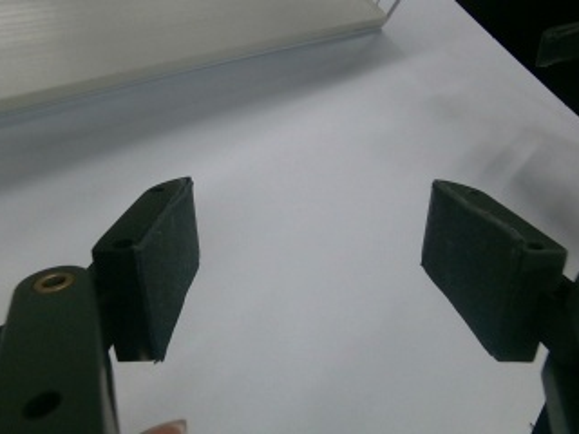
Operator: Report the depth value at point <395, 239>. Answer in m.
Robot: 0.27 m
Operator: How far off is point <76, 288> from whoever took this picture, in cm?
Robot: 7 cm
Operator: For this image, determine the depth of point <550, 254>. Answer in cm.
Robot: 7 cm
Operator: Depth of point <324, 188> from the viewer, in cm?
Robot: 26 cm
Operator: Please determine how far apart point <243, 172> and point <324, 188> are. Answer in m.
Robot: 0.06 m
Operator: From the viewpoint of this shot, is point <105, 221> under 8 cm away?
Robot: Nope
